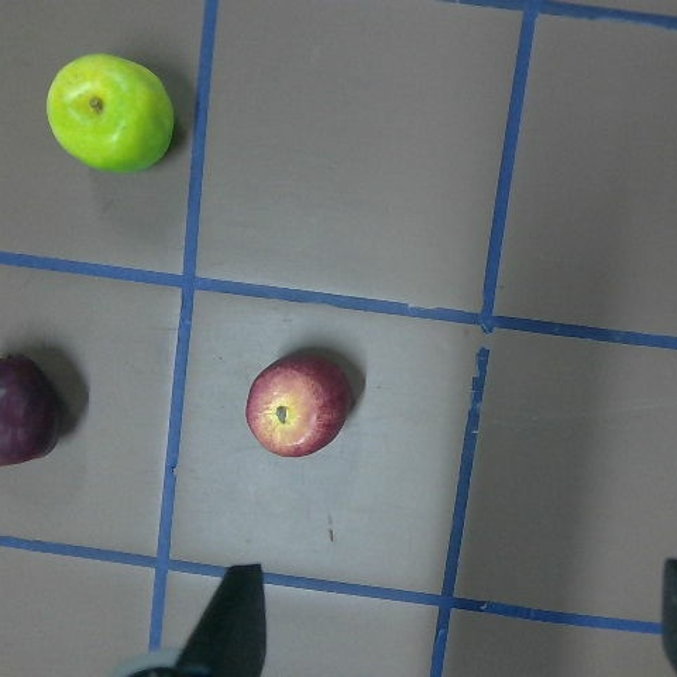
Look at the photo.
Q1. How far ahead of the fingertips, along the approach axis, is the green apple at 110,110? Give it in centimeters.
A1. 30.2 cm.

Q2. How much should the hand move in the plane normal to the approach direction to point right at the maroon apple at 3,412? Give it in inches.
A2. Left by 12.2 in / down by 1.2 in.

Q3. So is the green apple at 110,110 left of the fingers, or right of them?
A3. Left.

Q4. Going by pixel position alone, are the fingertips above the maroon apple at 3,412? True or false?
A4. False.

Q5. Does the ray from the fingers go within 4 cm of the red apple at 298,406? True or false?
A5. False.

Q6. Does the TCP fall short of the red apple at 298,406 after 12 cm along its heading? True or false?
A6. True.

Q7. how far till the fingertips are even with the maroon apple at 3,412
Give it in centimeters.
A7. 31.1 cm.

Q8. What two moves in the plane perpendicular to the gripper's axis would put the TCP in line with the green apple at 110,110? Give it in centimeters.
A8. Left by 21.6 cm / up by 18.0 cm.

